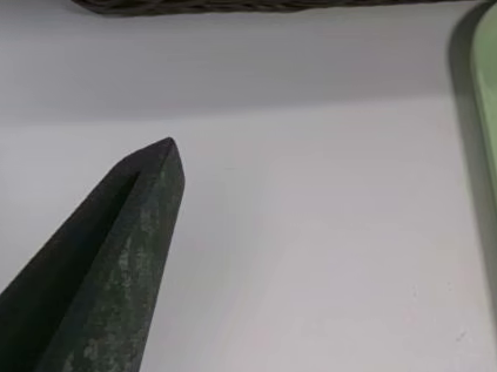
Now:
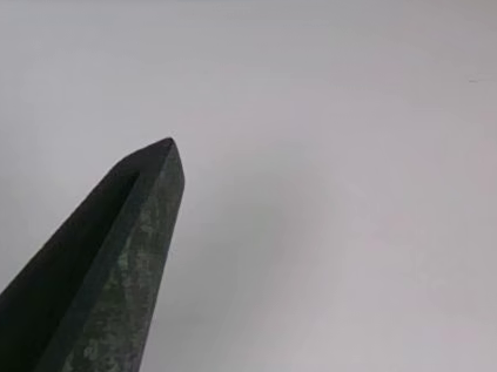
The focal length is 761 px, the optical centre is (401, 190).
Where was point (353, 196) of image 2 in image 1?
[299, 313]
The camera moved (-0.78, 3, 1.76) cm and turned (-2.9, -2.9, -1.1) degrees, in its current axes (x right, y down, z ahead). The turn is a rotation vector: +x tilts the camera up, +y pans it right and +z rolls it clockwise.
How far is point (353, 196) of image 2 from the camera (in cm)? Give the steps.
Same point in image 1: (299, 313)
Lens distortion: small
Without the rotation = (299, 313) rotated by (2.9, 2.9, 1.1) degrees = (337, 272)
Disparity in y = 272 - 196 = 76 px
Pixels from centre = 272 - 190 = 82 px
Depth = (focal length · move down - pixels from centre · move ahead) / disparity = (761 · 3 - 82 · 1.76) / 76 = (2283 - 144.32) / 76 = 2138.68 / 76 = 28.1 cm
